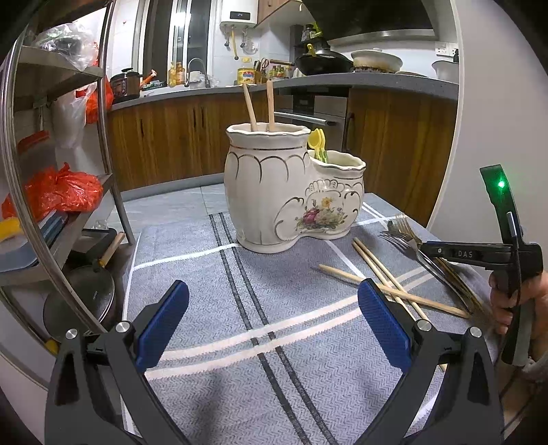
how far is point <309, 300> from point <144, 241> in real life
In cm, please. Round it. 22
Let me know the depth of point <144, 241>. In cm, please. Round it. 24
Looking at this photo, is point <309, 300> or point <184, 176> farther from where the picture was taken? point <184, 176>
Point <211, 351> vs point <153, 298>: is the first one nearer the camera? Yes.
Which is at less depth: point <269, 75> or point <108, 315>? point <108, 315>
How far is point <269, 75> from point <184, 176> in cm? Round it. 118
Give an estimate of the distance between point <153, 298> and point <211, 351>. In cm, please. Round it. 8
